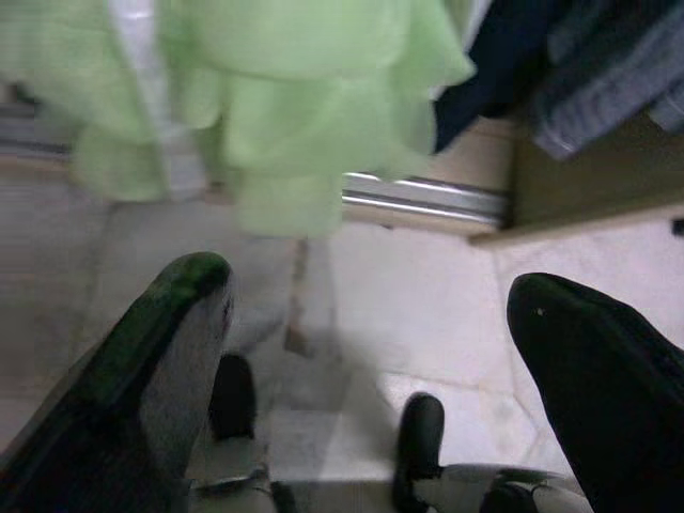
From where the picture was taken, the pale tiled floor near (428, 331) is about 73cm away.
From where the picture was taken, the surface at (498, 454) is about 73cm away.
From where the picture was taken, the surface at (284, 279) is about 69cm away.
